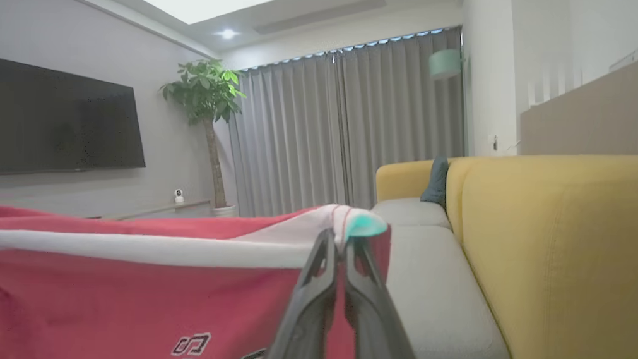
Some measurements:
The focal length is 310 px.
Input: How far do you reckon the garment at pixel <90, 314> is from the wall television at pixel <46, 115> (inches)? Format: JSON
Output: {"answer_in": 108.1}
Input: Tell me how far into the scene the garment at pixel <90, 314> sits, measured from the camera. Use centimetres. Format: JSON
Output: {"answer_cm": 14.4}
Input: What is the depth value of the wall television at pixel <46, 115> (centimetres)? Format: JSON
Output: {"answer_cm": 220.9}
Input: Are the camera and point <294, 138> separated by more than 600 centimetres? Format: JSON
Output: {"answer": false}
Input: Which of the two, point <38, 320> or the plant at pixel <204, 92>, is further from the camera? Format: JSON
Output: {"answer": "plant at pixel <204, 92>"}
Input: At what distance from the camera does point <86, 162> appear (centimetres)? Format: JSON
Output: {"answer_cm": 241.0}
